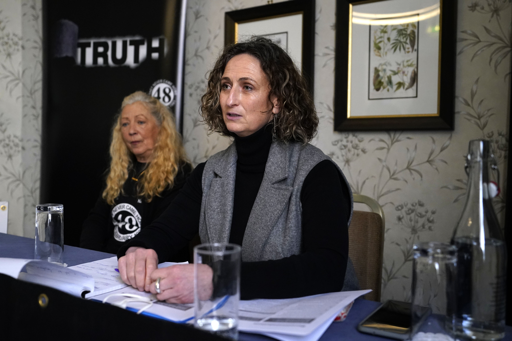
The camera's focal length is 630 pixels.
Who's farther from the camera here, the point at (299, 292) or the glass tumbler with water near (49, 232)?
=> In this photo, of the point at (299, 292) and the glass tumbler with water near (49, 232), the more distant one is the glass tumbler with water near (49, 232).
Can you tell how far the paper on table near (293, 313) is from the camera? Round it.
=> The paper on table near (293, 313) is at a depth of 107 cm.
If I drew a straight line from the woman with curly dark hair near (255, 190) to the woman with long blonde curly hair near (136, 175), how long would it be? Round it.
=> Measured point to point, the woman with curly dark hair near (255, 190) and the woman with long blonde curly hair near (136, 175) are 84 cm apart.
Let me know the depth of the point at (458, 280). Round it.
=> The camera is separated from the point at (458, 280) by 101 cm.
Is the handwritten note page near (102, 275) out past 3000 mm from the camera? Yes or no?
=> no
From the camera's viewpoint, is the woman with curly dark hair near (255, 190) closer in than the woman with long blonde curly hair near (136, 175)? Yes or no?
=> yes
